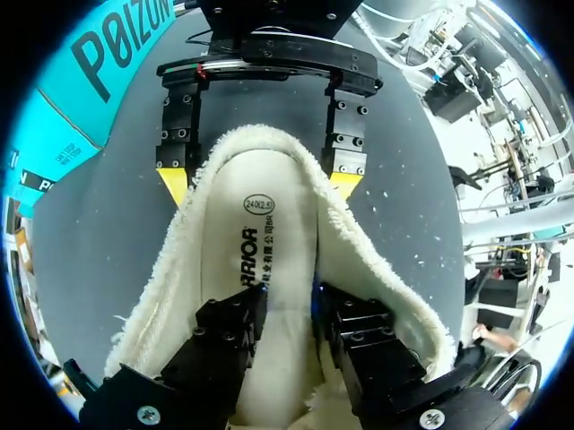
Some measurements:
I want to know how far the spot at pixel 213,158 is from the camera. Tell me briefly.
I'd estimate 8.7 cm.
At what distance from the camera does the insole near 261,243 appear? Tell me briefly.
The insole near 261,243 sits about 10.4 cm away.
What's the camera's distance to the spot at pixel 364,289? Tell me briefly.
I'd say 8.4 cm.
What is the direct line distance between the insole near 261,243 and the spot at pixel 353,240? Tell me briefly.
I get 5.0 cm.
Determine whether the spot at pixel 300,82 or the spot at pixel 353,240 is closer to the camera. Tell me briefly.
the spot at pixel 353,240
